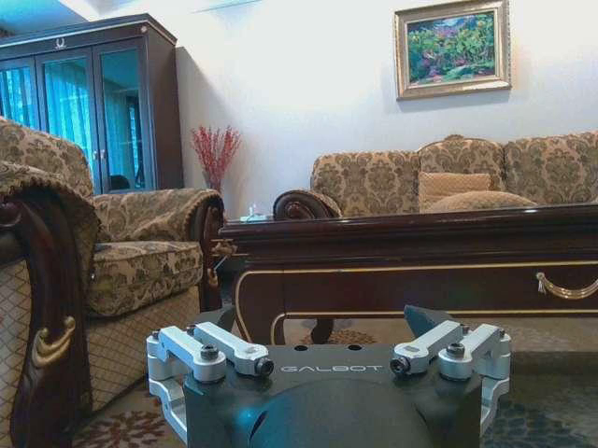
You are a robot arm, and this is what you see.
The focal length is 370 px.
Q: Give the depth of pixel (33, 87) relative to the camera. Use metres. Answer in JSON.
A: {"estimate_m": 2.92}
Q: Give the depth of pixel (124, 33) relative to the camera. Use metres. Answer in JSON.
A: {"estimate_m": 2.72}
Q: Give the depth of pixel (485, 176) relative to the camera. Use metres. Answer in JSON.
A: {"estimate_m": 2.36}
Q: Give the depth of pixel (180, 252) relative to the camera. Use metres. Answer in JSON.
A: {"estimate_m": 1.27}
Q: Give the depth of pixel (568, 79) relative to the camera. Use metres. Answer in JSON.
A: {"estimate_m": 2.56}
